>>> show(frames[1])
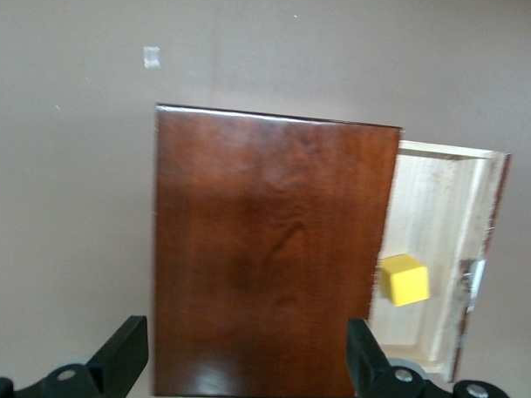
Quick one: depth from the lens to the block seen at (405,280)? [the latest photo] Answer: about 441 millimeters
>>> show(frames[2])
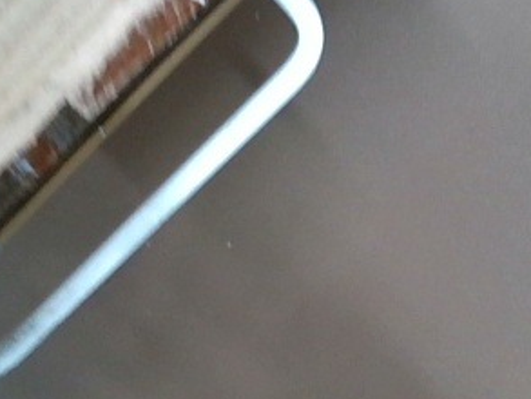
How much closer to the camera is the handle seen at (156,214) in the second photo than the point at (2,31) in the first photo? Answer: 278 millimeters
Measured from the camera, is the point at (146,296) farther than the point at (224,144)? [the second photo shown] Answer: yep
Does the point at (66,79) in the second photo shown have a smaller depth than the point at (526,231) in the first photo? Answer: yep
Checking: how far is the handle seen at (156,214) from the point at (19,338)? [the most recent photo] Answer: about 64 millimeters
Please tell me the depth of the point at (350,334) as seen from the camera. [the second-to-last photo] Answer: about 144 millimeters
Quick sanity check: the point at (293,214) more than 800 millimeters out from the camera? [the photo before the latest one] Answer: nope
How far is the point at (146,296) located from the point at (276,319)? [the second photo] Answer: about 71 millimeters
